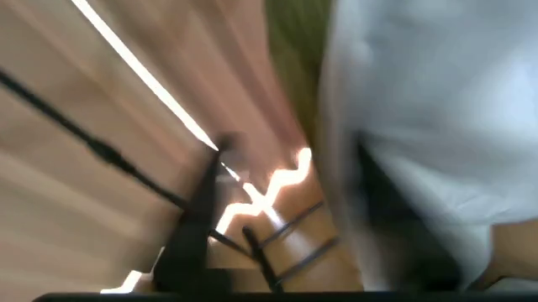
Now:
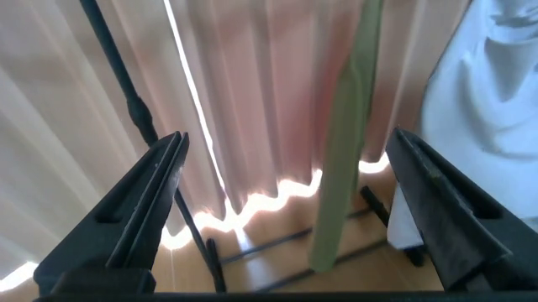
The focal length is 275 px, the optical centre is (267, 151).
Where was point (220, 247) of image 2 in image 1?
[256, 231]
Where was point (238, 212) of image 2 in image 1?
[263, 193]
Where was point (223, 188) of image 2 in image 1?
[238, 180]
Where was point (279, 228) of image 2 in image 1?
[305, 198]
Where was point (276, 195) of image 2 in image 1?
[294, 168]
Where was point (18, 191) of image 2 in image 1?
[61, 236]
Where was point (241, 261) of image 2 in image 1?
[279, 240]
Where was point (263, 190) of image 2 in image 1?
[280, 166]
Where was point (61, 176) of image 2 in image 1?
[89, 213]
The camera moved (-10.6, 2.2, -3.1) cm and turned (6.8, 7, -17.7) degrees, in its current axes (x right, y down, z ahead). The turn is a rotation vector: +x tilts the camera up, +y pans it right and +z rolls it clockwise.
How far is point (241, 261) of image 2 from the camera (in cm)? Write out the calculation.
Match in image 1: (279, 240)
Lens distortion: small
With the camera's turn undone = (279, 240) rotated by (-6.8, -7, 17.7) degrees = (211, 272)
Shift in x = 211 − 241 = -30 px
Pixels from centre = 211 − 267 = -56 px
Depth = (focal length × move right − pixels from centre × move ahead) ÷ shift = (275 × (-10.6) − (-56) × (-3.1)) ÷ (-30) = (-2915 − 173.6) ÷ (-30) = -3088.6 ÷ (-30) = 103.0 cm
